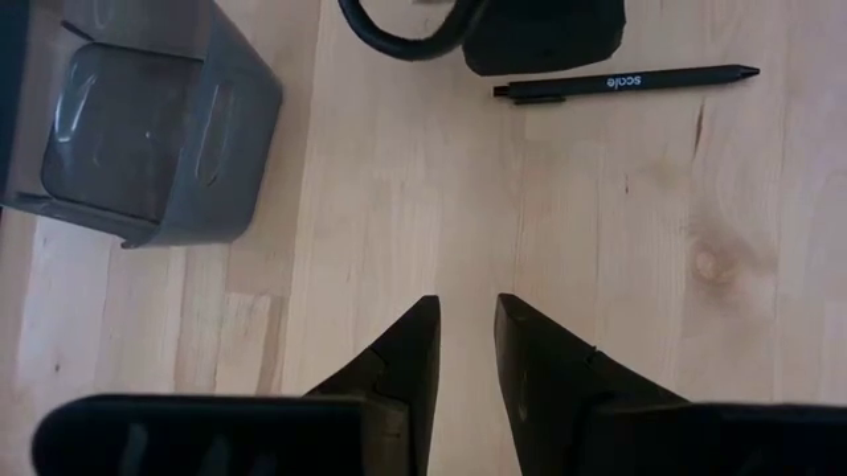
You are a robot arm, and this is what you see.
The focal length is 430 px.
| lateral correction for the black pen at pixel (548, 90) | right |
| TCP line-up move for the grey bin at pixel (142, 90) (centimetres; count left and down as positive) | [22, -5] |
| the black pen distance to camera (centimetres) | 25 |
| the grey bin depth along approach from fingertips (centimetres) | 23 |
